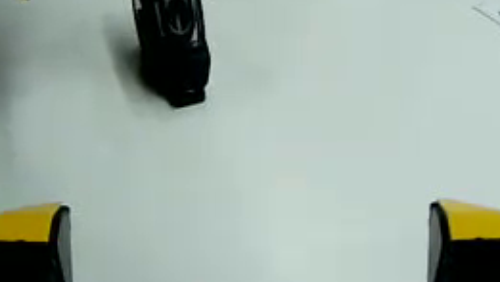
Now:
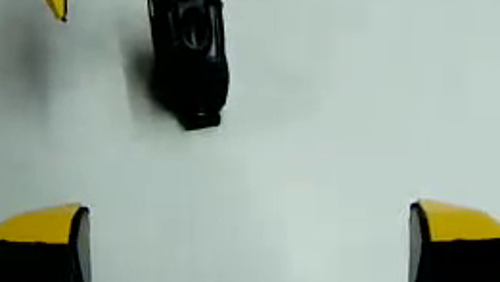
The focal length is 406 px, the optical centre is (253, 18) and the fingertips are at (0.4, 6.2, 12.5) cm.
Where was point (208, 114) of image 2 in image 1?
[195, 90]
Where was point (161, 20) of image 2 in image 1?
[147, 10]
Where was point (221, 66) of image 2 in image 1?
[202, 49]
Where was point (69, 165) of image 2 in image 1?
[65, 158]
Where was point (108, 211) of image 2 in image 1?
[97, 207]
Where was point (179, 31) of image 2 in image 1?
[164, 19]
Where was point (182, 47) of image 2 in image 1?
[169, 32]
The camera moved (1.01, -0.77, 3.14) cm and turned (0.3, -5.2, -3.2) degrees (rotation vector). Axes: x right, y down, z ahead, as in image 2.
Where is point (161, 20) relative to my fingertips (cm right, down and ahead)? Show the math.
In image 1: (147, 10)
Lens distortion: small
With the camera's turn undone = (147, 10) rotated by (-0.3, 5.2, 3.2) degrees = (186, 7)
Shift in x = 186 − 161 = 25 px
Pixels from centre = 186 − 253 = -67 px
Depth = (focal length × move right − pixels from centre × move ahead) / shift = (406 × 1.01 − (-67) × 3.14) / 25 = (410.06 − (-210.38)) / 25 = 620.44 / 25 = 24.8 cm
Right of the camera = (x − centre x) × depth / focal length = (161 − 253) × 24.8 / 406 = -5.6 cm
Down from the camera = (y − centre y) × depth / focal length = (20 − 18) × 24.8 / 406 = 0.1 cm
Offset = (right, down, depth) − fingertips = (-5.6, 0.1, 24.8) − (0.4, 6.2, 12.5) = (-6.0, -6.1, 12.3) cm
Would closing now pinch that exact spot? no
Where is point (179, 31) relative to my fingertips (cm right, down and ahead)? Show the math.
In image 1: (164, 19)
Lens distortion: small
With the camera's turn undone = (164, 19) rotated by (-0.3, 5.2, 3.2) degrees = (202, 17)
Shift in x = 202 − 179 = 23 px
Pixels from centre = 202 − 253 = -51 px
Depth = (focal length × move right − pixels from centre × move ahead) / shift = (406 × 1.01 − (-51) × 3.14) / 23 = (410.06 − (-160.14)) / 23 = 570.2 / 23 = 24.8 cm
Right of the camera = (x − centre x) × depth / focal length = (179 − 253) × 24.8 / 406 = -4.5 cm
Down from the camera = (y − centre y) × depth / focal length = (31 − 18) × 24.8 / 406 = 0.8 cm
Offset = (right, down, depth) − fingertips = (-4.5, 0.8, 24.8) − (0.4, 6.2, 12.5) = (-4.9, -5.4, 12.3) cm
Would closing now pinch that exact spot? no
